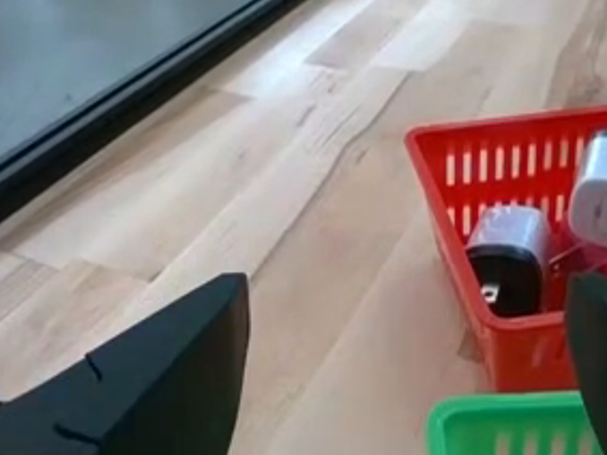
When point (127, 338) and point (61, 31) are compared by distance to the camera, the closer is point (127, 338).
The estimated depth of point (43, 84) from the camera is 229.6cm.
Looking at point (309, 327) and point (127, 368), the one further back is point (309, 327).
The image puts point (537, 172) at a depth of 28.9cm.
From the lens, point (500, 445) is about 17.9cm away.
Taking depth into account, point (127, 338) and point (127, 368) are 0.9cm apart.
